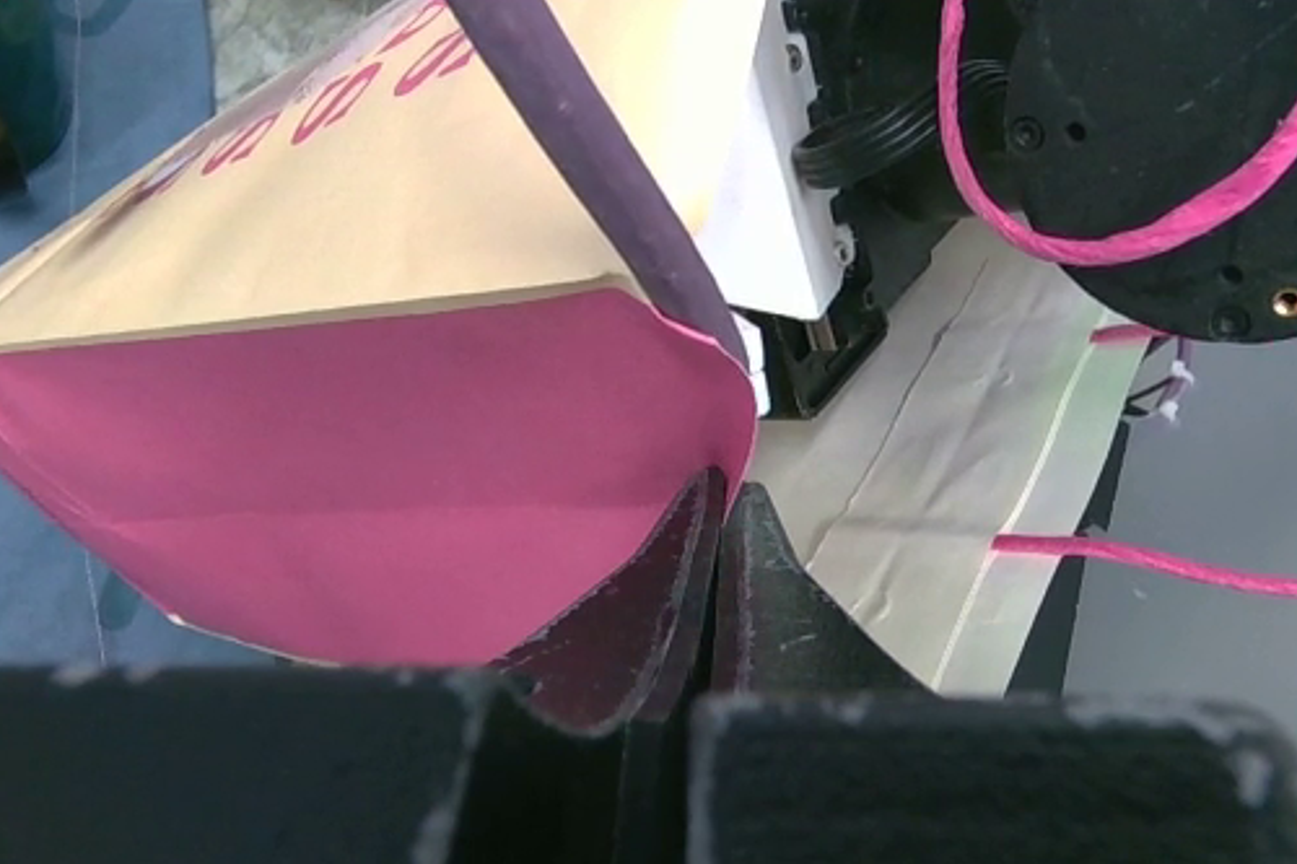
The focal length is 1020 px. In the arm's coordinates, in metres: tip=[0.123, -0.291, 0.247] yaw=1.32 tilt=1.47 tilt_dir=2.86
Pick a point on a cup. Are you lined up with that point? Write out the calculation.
Cup: at (6, 97)
Spot straight below the gripper: (731, 503)
Error right in the image: about -0.204 m
Error up in the image: about 0.192 m
Image right, in the arm's axes = (cos(yaw), sin(yaw)) = (cos(1.32), sin(1.32)) = (0.248, 0.969)
Image up, in the arm's axes = (-sin(yaw), cos(yaw)) = (-0.969, 0.248)
Move = error right * image right + error up * image up = -0.204 * (0.248, 0.969) + 0.192 * (-0.969, 0.248) = (-0.237, -0.150) m
Target = tip + move = (0.123, -0.291) + (-0.237, -0.150) = (-0.114, -0.441) m
Distance to move = sqrt((-0.237)^2 + (-0.150)^2) = 0.280 m
Lined up (within 0.02 m)? 0.280 >= 0.02, so no
